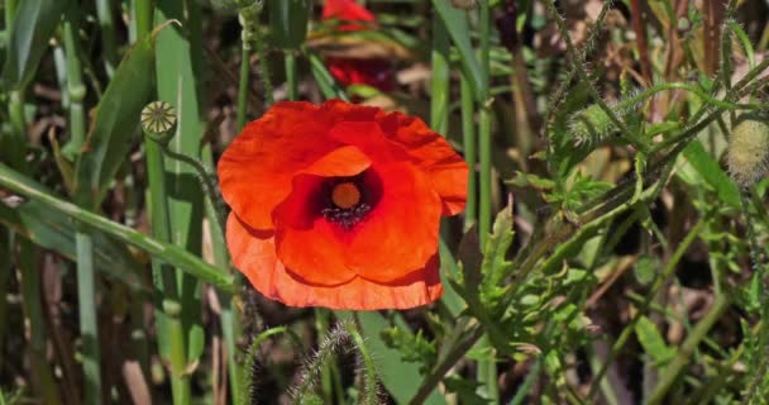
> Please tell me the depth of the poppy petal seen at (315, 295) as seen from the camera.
It's roughly 54.9 cm from the lens.
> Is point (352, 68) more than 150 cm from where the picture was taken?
No.
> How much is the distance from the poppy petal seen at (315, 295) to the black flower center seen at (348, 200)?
Somewhere around 5.5 cm.
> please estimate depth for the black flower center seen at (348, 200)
Somewhere near 59.6 cm.
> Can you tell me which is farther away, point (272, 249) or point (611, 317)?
That's point (611, 317).
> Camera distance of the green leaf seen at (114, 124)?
Roughly 59.4 cm from the viewpoint.
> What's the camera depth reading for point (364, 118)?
Estimated at 53.7 cm.
